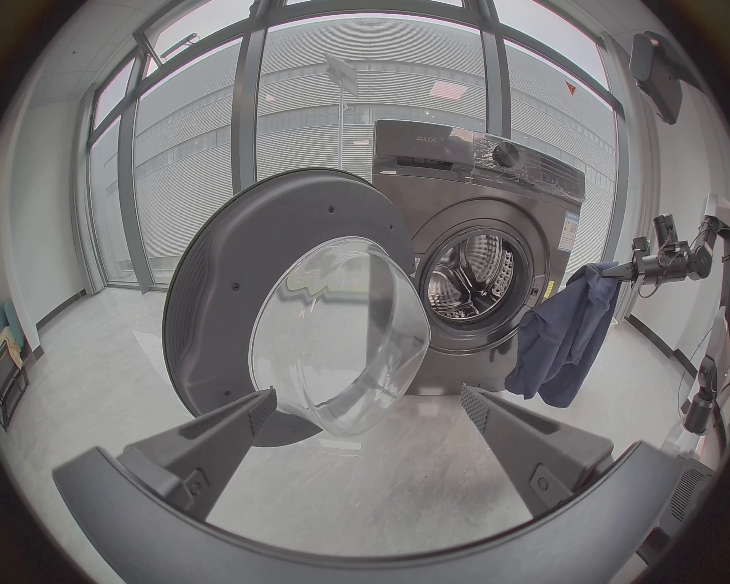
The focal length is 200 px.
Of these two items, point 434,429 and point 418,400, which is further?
point 418,400

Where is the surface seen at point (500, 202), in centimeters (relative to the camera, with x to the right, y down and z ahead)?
(31.9, -20.9, 38.0)

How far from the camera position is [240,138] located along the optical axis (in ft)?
2.712

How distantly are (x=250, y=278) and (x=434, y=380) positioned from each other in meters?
0.667

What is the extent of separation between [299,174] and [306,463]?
69.5 cm

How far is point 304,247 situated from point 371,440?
2.056ft

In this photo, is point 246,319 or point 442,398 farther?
point 442,398

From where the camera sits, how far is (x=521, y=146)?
12.32 inches

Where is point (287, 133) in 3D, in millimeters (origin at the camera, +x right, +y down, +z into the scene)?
(-454, -944, 933)

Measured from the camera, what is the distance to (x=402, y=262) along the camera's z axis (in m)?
0.376

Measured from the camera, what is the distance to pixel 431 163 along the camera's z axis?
1.176 ft

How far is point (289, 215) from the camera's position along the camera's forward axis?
0.572 ft

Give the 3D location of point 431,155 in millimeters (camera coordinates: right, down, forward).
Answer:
(138, -281, 344)

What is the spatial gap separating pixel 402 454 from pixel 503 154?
83.7 centimetres

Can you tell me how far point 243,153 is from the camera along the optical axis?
2.902ft

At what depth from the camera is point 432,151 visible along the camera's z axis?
1.120 feet

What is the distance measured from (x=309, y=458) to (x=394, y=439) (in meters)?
0.273

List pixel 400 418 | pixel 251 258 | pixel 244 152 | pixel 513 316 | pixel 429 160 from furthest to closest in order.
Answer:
pixel 244 152
pixel 400 418
pixel 513 316
pixel 429 160
pixel 251 258

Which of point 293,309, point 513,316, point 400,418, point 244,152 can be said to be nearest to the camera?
point 293,309

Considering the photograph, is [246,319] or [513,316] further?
[513,316]

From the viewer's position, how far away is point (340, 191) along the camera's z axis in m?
0.211

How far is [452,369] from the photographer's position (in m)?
0.605

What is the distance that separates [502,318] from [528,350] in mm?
145
